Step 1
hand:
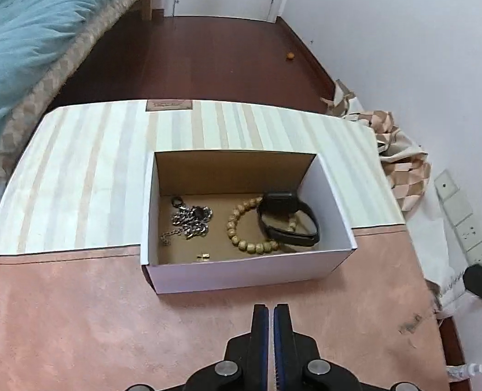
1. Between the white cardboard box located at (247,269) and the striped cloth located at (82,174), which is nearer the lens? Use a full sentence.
Between the striped cloth located at (82,174) and the white cardboard box located at (247,269), the one that comes first in depth is the white cardboard box.
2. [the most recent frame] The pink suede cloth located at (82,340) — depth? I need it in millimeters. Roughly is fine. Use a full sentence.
The depth of the pink suede cloth located at (82,340) is 209 mm.
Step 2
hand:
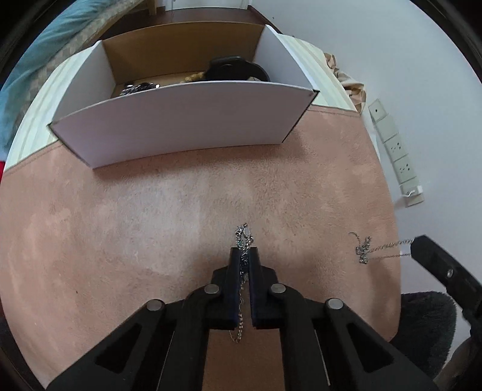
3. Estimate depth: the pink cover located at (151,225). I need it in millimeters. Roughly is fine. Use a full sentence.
The pink cover located at (151,225) appears at a camera distance of 120 mm.
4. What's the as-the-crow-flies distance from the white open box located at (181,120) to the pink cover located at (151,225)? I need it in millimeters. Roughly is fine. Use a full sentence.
A string stretched from the white open box located at (181,120) to the pink cover located at (151,225) would measure 76 mm.
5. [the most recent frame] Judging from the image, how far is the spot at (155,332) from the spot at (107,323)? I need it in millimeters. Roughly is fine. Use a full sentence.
A string stretched from the spot at (155,332) to the spot at (107,323) would measure 93 mm.
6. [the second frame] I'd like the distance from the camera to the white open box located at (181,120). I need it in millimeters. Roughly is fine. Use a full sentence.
The white open box located at (181,120) is at a depth of 106 mm.
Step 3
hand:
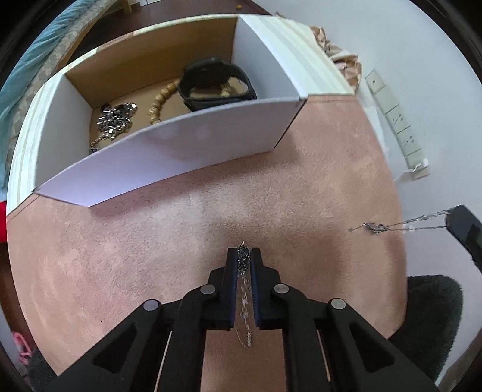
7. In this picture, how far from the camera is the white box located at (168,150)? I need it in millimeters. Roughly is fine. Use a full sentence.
In camera coordinates, the white box located at (168,150) has a depth of 98 mm.
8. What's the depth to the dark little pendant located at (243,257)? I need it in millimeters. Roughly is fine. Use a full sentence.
Looking through the camera, the dark little pendant located at (243,257) is about 128 mm away.
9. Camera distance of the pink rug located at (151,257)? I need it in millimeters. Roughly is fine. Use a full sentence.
The pink rug located at (151,257) lies at roughly 129 mm from the camera.
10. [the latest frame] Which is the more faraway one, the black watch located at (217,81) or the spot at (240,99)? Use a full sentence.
Between the black watch located at (217,81) and the spot at (240,99), the greater distance from the camera belongs to the black watch located at (217,81).
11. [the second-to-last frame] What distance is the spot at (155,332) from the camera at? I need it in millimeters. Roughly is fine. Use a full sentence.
Measured from the camera, the spot at (155,332) is 50 mm away.
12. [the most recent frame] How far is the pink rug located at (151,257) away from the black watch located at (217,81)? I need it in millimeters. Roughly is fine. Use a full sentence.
The straight-line distance between the pink rug located at (151,257) and the black watch located at (217,81) is 164 mm.
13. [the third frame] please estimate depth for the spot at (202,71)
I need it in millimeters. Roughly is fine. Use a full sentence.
Along the camera's viewing axis, the spot at (202,71) is 130 mm out.
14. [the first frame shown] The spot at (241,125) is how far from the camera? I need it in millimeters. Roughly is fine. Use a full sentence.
Along the camera's viewing axis, the spot at (241,125) is 422 mm out.
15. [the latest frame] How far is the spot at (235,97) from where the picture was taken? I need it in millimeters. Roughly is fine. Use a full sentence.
From where the picture was taken, the spot at (235,97) is about 118 mm away.
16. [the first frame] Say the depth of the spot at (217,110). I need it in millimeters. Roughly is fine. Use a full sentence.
The distance from the camera to the spot at (217,110) comes out to 434 mm.
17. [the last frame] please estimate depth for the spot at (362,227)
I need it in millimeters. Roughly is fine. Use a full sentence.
The range from the camera to the spot at (362,227) is 155 mm.
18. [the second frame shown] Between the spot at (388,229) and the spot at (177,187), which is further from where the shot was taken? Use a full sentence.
Of the spot at (177,187) and the spot at (388,229), the more distant from the viewpoint is the spot at (388,229).
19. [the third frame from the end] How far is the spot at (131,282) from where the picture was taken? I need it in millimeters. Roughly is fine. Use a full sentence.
The distance from the camera to the spot at (131,282) is 253 mm.
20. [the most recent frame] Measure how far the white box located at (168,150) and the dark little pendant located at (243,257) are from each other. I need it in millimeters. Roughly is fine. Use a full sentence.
The segment joining the white box located at (168,150) and the dark little pendant located at (243,257) has a length of 86 mm.
